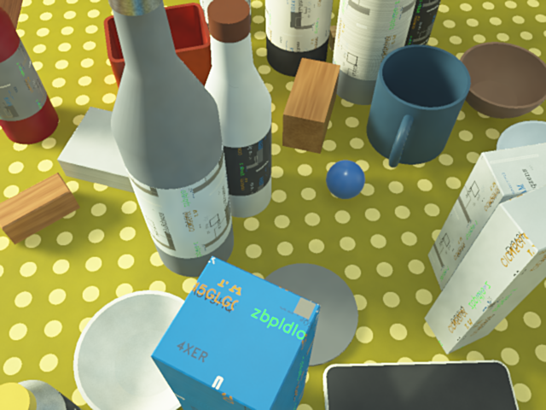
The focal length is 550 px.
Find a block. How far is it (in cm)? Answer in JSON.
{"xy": [37, 208], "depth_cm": 52.7}
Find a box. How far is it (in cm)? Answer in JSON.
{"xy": [493, 272], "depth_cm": 36.9}
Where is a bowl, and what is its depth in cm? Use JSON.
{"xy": [504, 79], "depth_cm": 65.4}
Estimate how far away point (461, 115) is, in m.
0.63
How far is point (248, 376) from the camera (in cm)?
27.4
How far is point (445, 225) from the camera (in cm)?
48.2
